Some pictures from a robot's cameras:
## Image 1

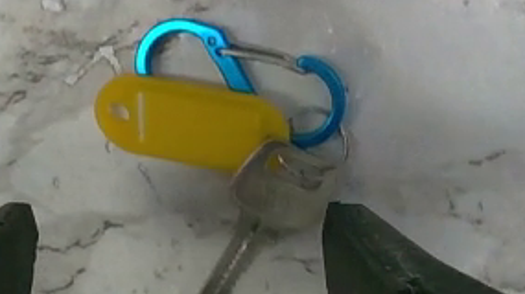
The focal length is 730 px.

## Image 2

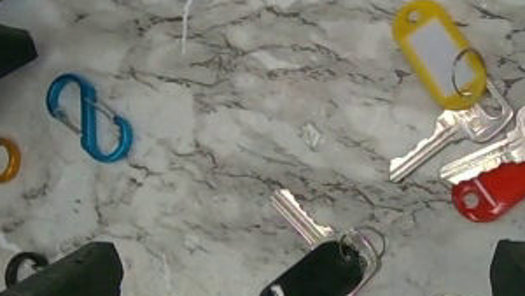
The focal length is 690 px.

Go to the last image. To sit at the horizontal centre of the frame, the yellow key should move left.
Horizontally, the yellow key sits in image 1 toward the left.
